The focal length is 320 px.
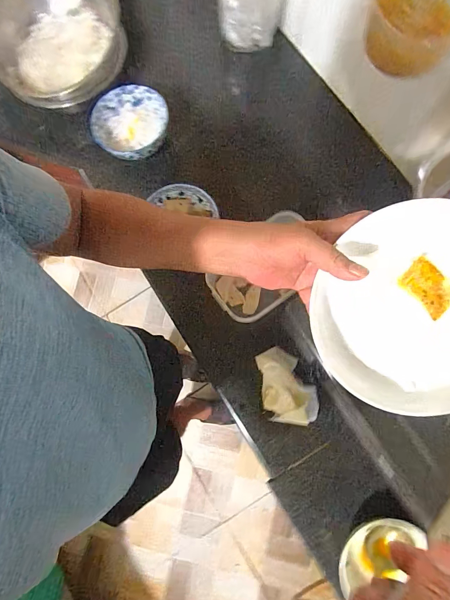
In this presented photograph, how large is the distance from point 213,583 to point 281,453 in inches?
35.70

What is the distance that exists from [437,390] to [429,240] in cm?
14.8

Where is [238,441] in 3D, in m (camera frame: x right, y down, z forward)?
(0.053, 0.579, 1.271)

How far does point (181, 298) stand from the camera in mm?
736

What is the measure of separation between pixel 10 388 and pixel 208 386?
1.13 meters

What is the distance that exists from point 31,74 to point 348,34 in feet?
2.38

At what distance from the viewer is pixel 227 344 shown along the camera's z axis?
0.71 m

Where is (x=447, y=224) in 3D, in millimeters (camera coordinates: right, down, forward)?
(204, -67, 304)

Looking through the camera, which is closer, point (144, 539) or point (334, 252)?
point (334, 252)

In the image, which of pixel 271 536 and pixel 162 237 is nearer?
pixel 162 237

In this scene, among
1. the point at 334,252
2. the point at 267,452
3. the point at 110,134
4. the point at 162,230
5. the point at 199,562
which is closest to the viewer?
the point at 334,252

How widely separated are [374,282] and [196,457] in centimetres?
116.8

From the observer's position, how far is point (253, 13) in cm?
82.9

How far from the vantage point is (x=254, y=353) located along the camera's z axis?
2.276 ft

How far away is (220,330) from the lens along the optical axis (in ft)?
2.35

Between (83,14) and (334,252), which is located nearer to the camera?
(334,252)

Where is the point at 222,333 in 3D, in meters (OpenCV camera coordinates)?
(-0.007, 0.078, 0.718)

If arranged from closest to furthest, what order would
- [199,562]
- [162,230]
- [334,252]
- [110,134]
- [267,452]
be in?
[334,252], [162,230], [267,452], [110,134], [199,562]

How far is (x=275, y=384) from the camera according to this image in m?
0.65

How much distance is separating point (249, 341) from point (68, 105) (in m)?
0.69

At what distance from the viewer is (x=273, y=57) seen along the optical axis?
902mm

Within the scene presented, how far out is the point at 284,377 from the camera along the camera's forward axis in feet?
2.14

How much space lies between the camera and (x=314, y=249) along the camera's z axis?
29.7cm
